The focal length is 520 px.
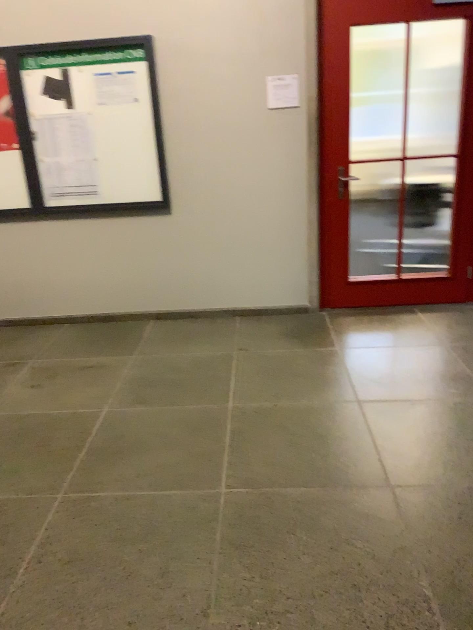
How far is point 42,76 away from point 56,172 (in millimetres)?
638

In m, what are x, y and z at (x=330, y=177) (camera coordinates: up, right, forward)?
(0.95, 0.69, 3.80)

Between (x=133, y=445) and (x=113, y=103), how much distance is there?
2.40 m

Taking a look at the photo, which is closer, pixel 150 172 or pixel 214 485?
pixel 214 485

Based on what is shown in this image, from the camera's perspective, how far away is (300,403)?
8.98ft

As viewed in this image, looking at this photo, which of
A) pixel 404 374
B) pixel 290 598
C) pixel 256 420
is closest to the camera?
pixel 290 598

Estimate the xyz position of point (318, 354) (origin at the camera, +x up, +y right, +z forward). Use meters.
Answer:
(-0.29, 0.52, 3.30)

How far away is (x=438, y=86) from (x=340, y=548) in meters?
3.14

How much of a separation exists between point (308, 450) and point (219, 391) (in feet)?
2.36

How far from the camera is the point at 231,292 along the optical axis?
13.3 feet

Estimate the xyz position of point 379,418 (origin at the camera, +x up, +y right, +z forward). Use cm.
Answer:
(-54, 70, 256)

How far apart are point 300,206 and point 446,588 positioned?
2.76 meters

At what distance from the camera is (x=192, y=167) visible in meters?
3.77

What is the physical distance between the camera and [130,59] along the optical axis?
353 centimetres

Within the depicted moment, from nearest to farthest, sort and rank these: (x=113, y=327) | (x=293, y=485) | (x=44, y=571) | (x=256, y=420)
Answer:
1. (x=44, y=571)
2. (x=293, y=485)
3. (x=256, y=420)
4. (x=113, y=327)

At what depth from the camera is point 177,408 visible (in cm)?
277

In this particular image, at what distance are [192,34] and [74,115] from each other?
981mm

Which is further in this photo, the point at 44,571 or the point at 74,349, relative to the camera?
the point at 74,349

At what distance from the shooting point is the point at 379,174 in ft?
12.4

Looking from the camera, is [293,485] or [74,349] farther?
[74,349]

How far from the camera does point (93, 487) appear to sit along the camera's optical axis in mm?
2193

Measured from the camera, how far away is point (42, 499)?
2141mm

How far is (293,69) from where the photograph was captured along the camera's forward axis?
3.55 m
